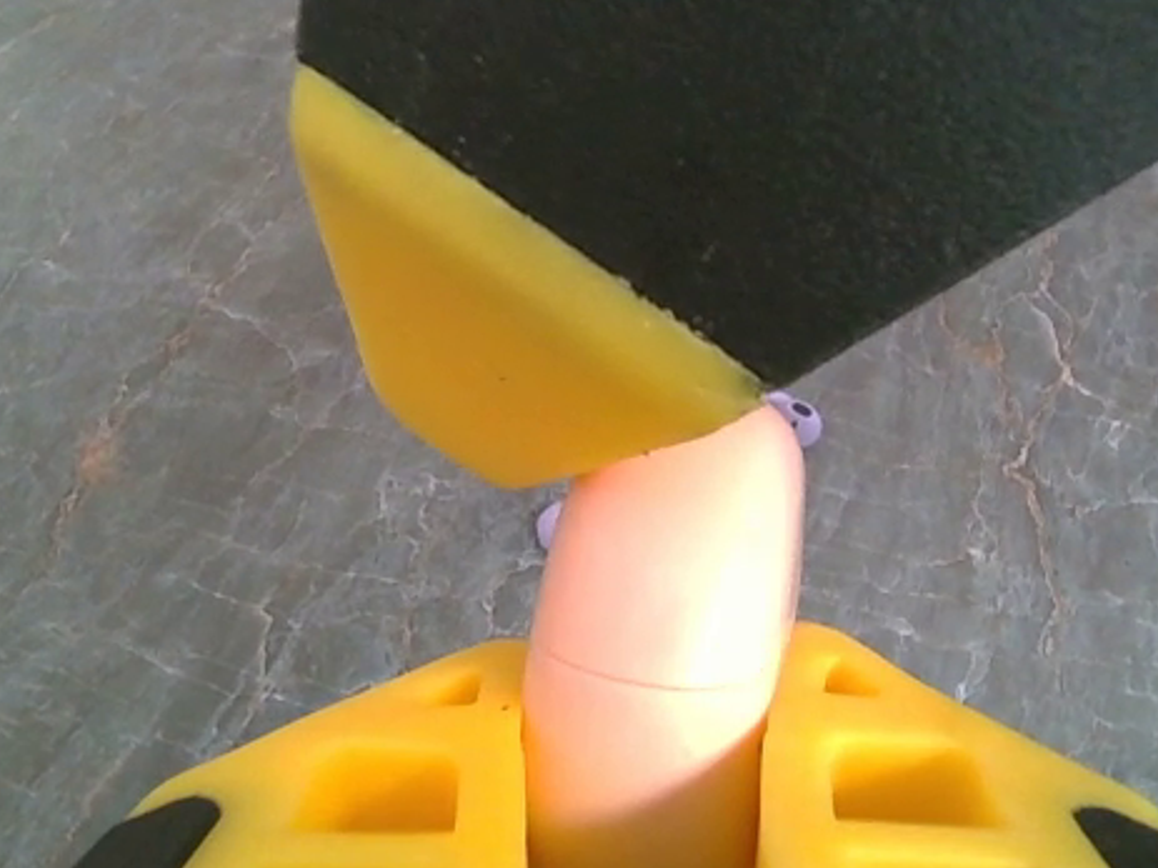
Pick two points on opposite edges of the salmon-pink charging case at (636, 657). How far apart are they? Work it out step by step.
Physical size ≈ 1.9 cm
Edges: (532, 639), (778, 682)
Size in the image = sqrt((778 - 532)^2 + (682 - 639)^2) = 250 px
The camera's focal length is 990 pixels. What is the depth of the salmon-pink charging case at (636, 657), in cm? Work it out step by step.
Distance = focal length * physical size / size in the image = 990 * 1.9 / 250 = 7.5 cm
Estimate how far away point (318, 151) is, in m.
0.06
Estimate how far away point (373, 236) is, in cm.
6.6
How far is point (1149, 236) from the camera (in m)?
0.39
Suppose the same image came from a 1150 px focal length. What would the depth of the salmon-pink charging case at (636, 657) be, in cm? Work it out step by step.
Distance = focal length * physical size / size in the image = 1150 * 1.9 / 250 = 8.7 cm
